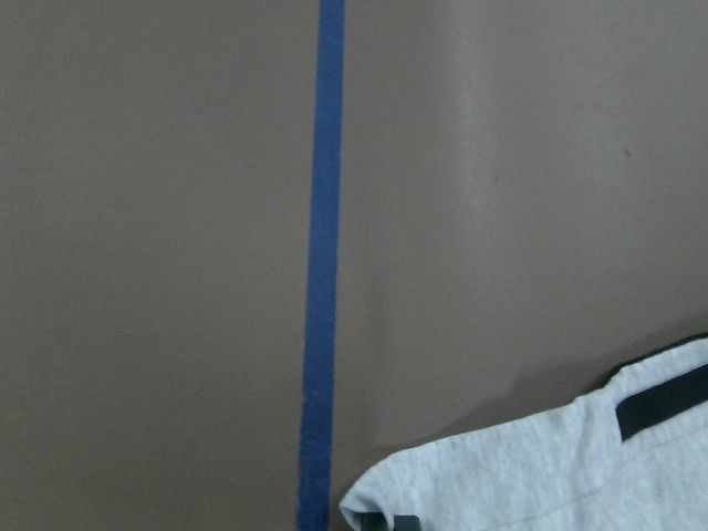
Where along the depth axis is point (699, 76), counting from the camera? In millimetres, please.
224 millimetres
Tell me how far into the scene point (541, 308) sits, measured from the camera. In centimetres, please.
18.6 centimetres
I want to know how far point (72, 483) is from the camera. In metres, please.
0.150 metres
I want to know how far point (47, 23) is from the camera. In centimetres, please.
18.4 centimetres
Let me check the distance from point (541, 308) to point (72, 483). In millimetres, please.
162 millimetres
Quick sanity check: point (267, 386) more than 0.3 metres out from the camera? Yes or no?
no
